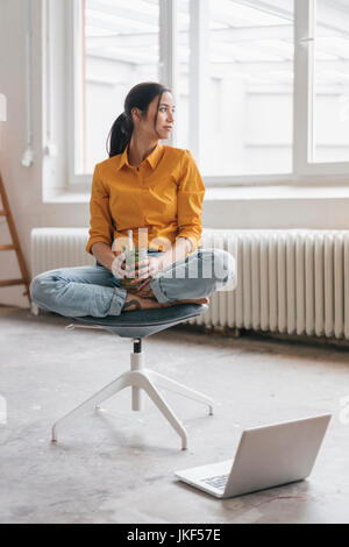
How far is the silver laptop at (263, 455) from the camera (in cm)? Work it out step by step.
Opposite edges: (175, 476), (323, 440)
True size ~ 35.2 cm
Apparent size = sqrt((323 - 175)**2 + (476 - 440)**2) = 152 px
Focal length ~ 700 px
Distance from the camera = focal length * true size / apparent size = 700 * 35.2 / 152 = 162.1 cm
